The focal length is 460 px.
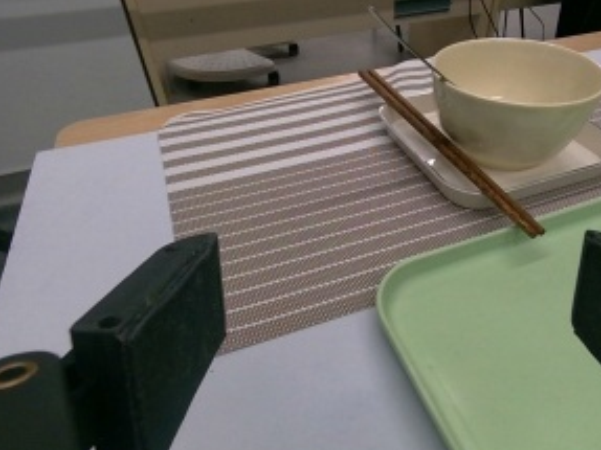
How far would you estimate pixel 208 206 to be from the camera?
326 mm

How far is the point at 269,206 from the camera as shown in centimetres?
32.0

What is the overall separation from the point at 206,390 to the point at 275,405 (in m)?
0.03

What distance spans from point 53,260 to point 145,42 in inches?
46.61

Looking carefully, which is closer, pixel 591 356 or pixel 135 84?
pixel 591 356

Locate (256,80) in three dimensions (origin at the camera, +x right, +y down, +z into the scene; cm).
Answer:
(-17.4, -59.0, 189.5)

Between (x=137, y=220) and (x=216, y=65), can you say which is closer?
(x=137, y=220)

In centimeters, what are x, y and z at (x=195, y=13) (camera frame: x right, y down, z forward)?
(-28.9, -59.4, 131.9)

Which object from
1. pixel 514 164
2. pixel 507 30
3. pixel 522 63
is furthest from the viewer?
pixel 507 30

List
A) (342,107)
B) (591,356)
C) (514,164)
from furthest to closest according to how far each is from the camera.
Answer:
(342,107), (514,164), (591,356)

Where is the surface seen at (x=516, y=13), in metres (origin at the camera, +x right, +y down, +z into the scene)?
(0.831, -0.818, 1.670)

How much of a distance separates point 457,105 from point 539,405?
18.9 centimetres

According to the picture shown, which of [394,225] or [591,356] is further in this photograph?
[394,225]

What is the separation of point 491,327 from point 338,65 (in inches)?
76.79

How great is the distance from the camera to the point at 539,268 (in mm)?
247

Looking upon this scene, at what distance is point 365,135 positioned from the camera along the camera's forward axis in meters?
0.38

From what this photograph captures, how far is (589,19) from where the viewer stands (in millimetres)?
1313

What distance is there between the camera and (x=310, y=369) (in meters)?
0.22

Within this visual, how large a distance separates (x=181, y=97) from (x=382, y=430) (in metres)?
1.86

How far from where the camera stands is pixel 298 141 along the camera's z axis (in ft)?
1.26

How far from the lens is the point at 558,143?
29.0 cm

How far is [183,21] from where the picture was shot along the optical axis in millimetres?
1321

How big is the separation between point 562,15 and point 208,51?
1135mm
